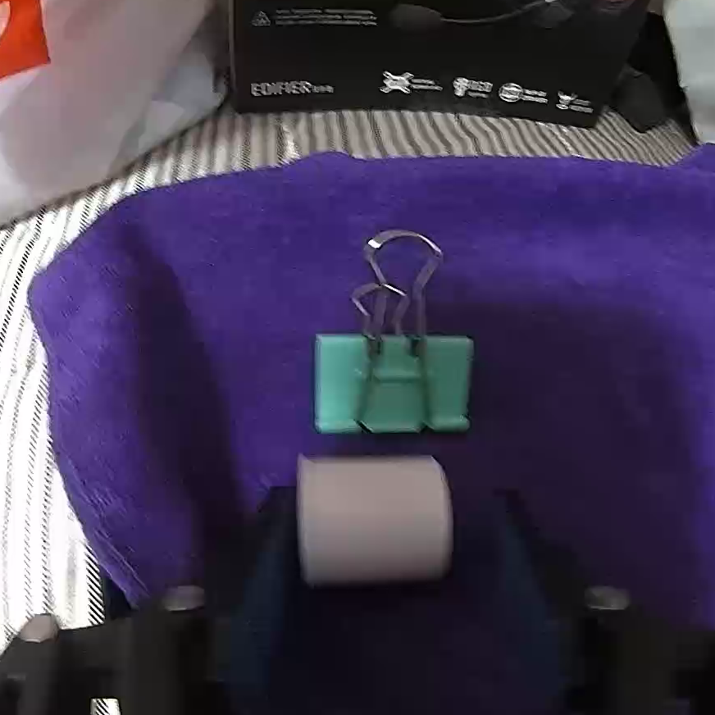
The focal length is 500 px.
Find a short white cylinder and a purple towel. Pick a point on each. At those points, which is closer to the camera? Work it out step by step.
Short white cylinder: at (371, 520), depth ≈ 10.0 cm
Purple towel: at (630, 375), depth ≈ 16.1 cm
Depths: 10.0 < 16.1
Answer: short white cylinder
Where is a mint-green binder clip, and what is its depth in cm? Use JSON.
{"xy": [375, 383], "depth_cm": 13.2}
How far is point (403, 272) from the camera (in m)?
0.166
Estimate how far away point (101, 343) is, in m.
0.107
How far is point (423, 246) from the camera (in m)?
0.166
